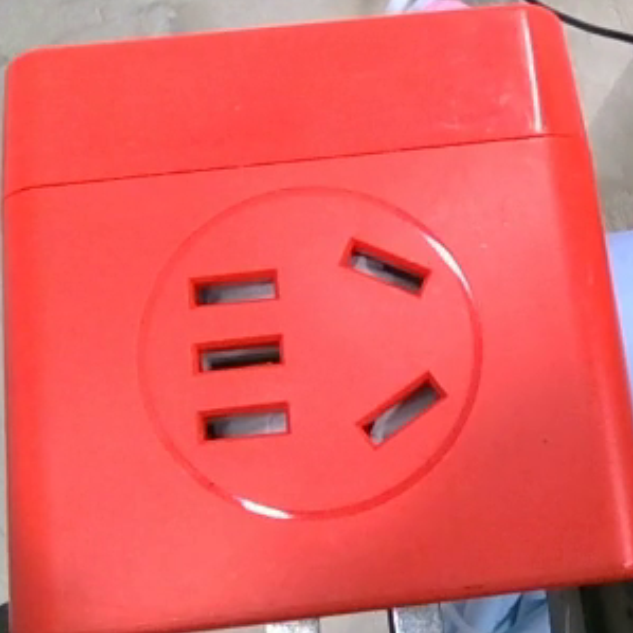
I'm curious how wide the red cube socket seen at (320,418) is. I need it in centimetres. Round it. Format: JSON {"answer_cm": 5}
